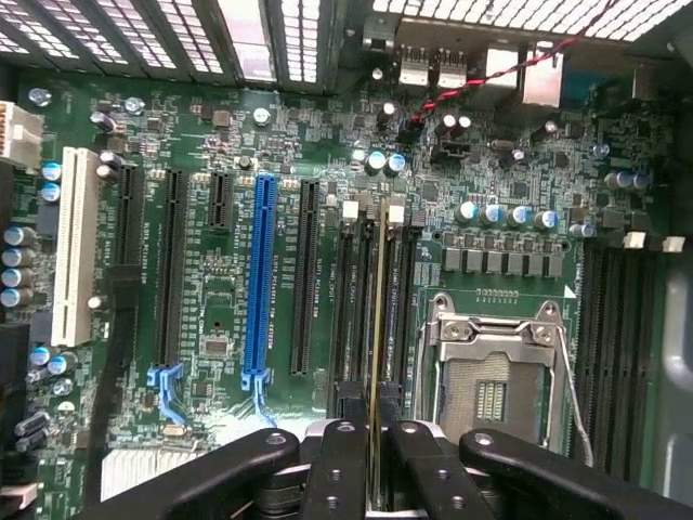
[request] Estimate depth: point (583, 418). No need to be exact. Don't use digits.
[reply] Two hundred thirteen millimetres.
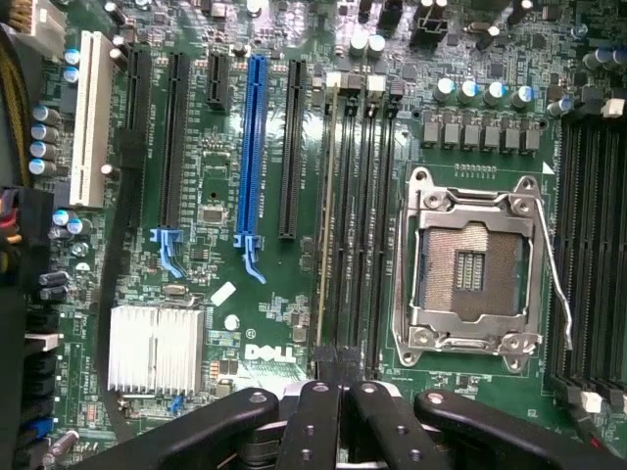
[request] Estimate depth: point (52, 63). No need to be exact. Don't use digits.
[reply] Two hundred two millimetres.
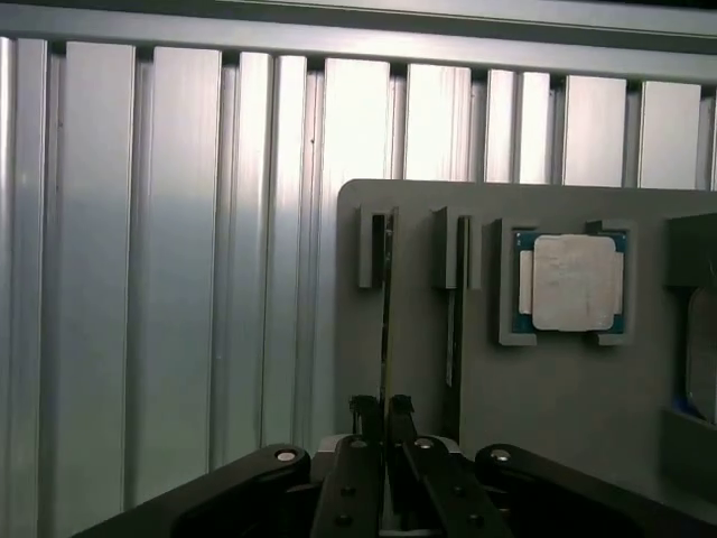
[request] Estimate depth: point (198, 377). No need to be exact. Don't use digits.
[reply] Two hundred six millimetres.
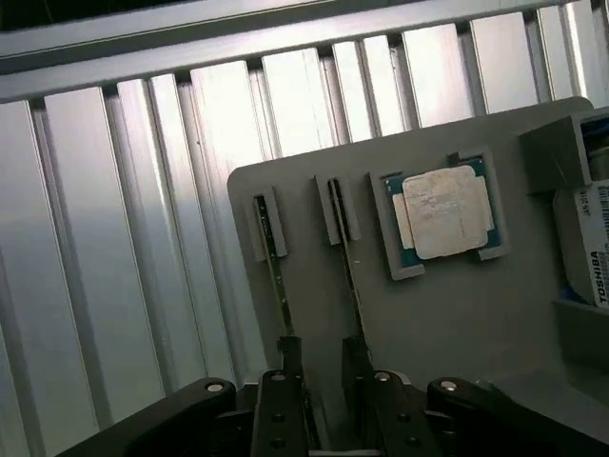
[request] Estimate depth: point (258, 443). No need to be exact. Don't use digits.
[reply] Seventy-four millimetres.
